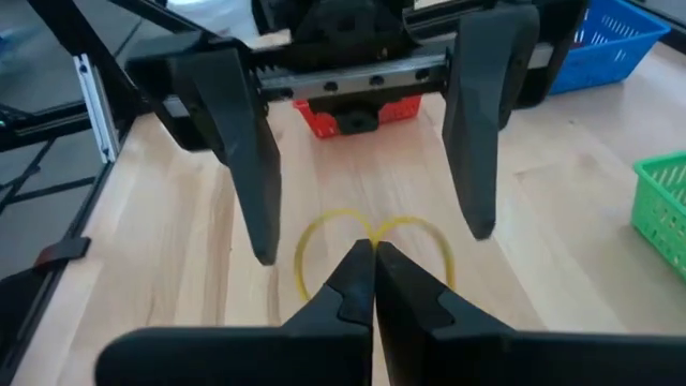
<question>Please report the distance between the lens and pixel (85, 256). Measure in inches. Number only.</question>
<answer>14.4</answer>
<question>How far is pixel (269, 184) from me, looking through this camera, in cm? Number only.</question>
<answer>12.7</answer>
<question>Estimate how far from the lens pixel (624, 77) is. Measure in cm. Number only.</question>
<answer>37.9</answer>
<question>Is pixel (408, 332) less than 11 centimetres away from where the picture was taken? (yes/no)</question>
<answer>yes</answer>
